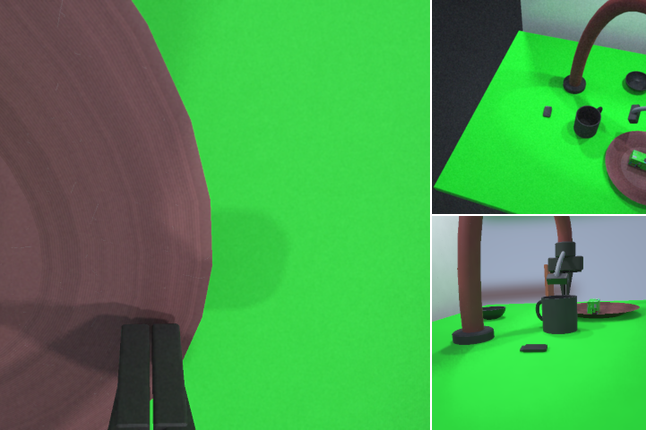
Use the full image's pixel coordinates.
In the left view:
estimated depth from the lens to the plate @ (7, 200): 11 centimetres.
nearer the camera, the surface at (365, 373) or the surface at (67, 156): The surface at (67, 156).
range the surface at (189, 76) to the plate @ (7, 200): 6 centimetres.
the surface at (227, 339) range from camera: 17 centimetres.
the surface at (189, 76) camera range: 10 centimetres.
